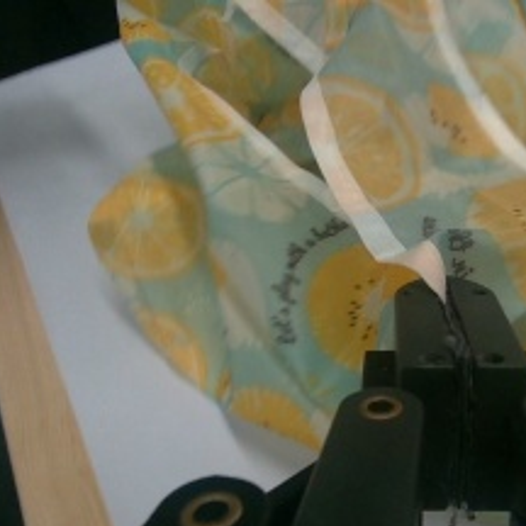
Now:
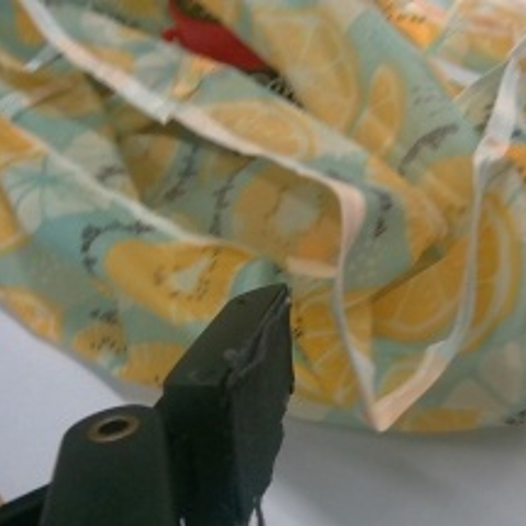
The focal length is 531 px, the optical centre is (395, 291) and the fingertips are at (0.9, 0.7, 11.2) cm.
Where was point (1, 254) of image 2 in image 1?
[152, 281]
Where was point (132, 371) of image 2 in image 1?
[243, 412]
